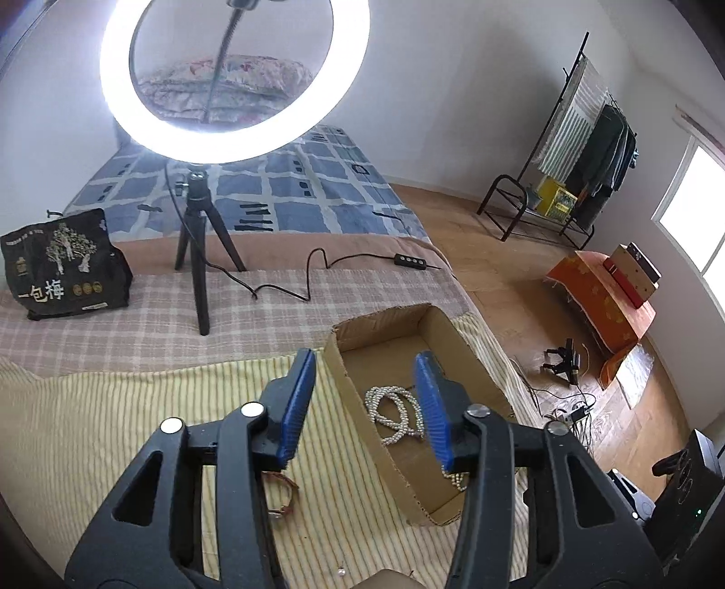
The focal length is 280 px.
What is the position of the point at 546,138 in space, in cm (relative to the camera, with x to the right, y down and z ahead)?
(119.0, -96.1, 134.6)

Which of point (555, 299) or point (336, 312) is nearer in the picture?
point (336, 312)

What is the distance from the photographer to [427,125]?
1.488 m

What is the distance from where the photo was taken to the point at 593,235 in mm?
2158

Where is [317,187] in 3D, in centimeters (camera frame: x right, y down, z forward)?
(-12.7, -27.2, 72.9)

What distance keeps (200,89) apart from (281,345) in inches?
35.18

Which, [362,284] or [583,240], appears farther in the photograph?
[583,240]

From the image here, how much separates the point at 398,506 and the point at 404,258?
439mm

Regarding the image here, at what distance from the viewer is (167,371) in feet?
0.856

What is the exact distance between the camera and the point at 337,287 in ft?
1.492

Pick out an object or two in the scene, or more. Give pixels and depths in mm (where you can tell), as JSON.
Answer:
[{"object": "lit ring light", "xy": [236, 77]}, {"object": "black bag", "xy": [64, 267]}, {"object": "black tripod", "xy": [200, 245], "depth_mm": 287}, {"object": "smaller pearl strand", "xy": [456, 479]}, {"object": "open cardboard box", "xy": [345, 376], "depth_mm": 282}, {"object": "single loose pearl", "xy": [340, 574]}]

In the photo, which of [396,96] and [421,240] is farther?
[396,96]

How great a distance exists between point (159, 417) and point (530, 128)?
8.100ft

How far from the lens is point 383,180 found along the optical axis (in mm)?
914

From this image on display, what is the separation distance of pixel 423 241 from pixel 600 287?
1244 mm

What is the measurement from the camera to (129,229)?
1.320 feet

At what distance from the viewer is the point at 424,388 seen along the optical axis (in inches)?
3.89

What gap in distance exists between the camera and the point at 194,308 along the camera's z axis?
0.341 metres
